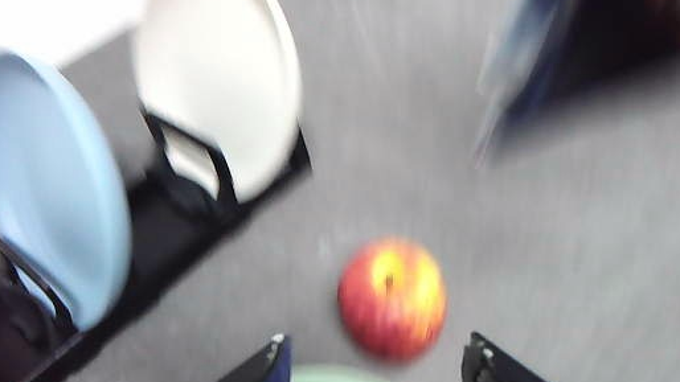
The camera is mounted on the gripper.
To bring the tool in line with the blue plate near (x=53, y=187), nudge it left.
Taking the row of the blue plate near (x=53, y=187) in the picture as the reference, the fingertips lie below it.
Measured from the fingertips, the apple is 25.4 centimetres away.
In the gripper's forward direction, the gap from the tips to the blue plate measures 32.1 centimetres.
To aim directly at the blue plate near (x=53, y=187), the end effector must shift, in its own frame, down.
